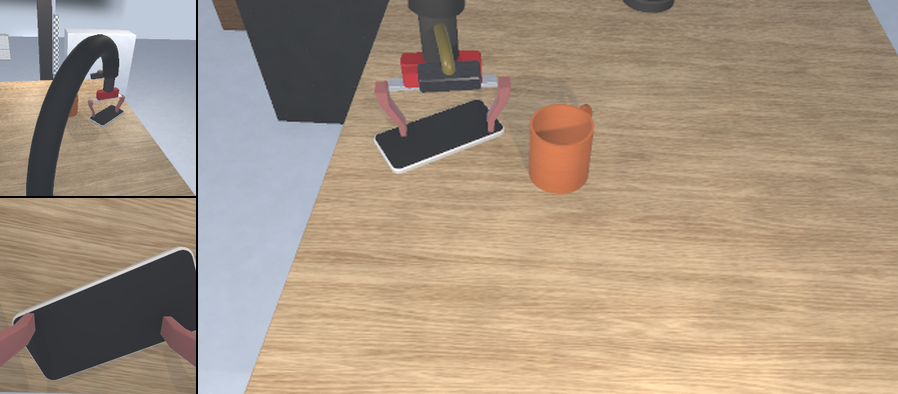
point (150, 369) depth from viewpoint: 185 millimeters
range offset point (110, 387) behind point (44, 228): 58 millimeters
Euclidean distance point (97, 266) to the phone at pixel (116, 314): 43 millimeters
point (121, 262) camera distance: 146 millimeters
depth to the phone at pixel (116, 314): 152 millimeters
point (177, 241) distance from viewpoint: 142 millimeters
